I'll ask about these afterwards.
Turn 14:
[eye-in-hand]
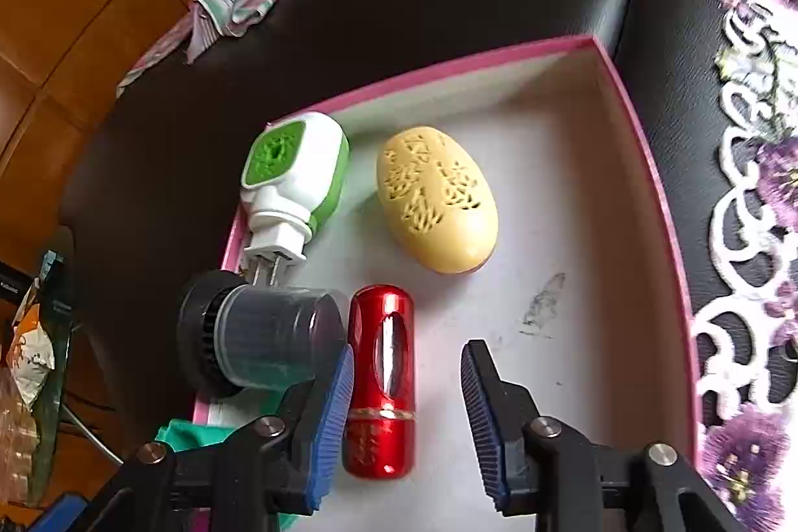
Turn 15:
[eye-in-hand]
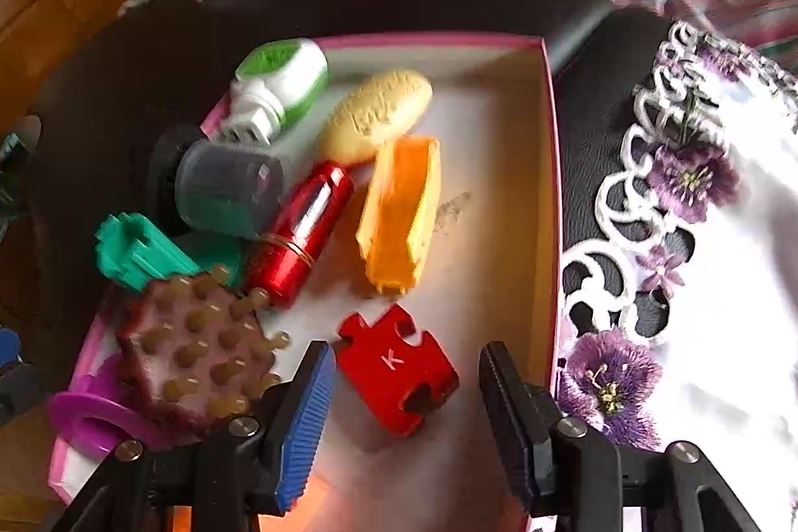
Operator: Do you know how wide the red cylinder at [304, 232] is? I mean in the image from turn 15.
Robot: 2.4 centimetres
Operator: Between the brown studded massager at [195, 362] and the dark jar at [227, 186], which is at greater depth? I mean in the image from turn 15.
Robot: the dark jar
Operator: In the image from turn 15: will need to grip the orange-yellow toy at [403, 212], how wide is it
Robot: 3.1 centimetres
